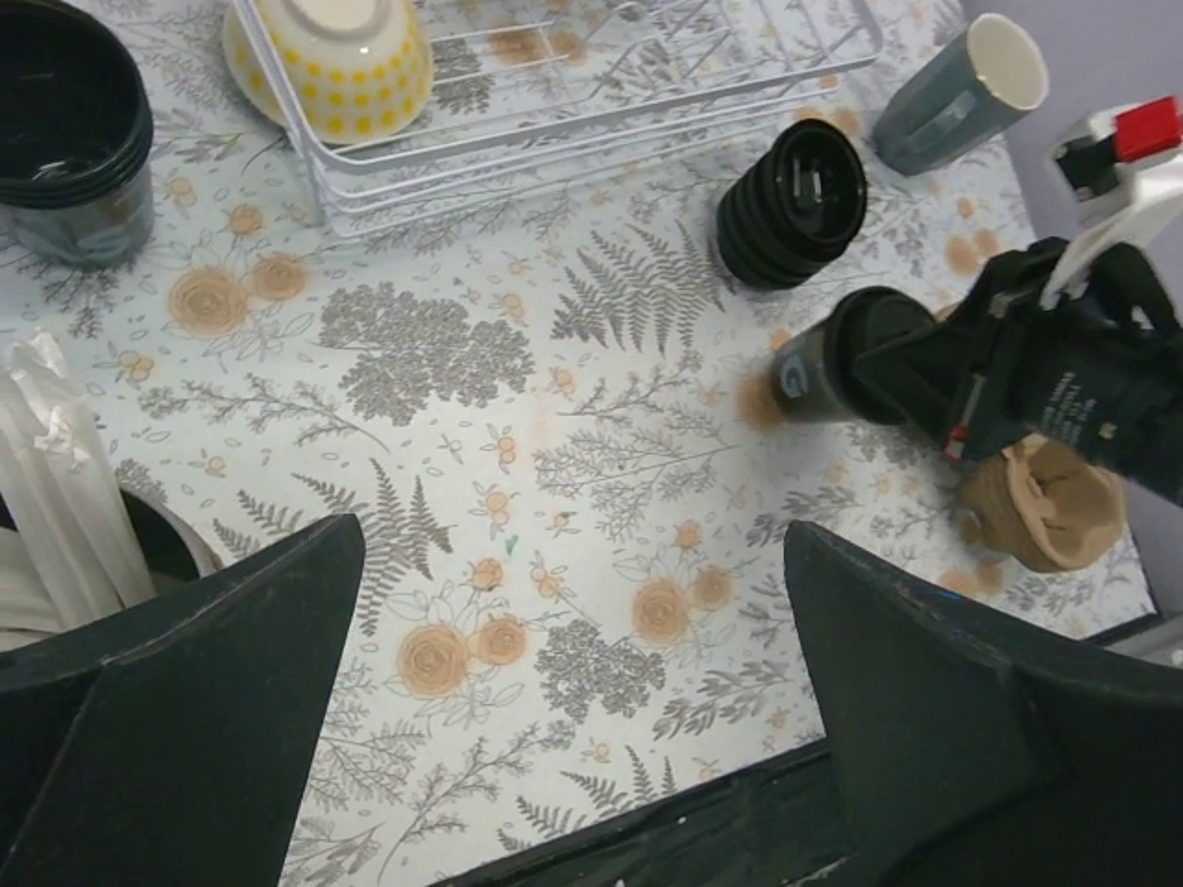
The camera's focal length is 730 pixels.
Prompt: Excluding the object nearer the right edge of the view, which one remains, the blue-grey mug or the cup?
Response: The cup

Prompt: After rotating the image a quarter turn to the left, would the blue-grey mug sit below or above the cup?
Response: Above

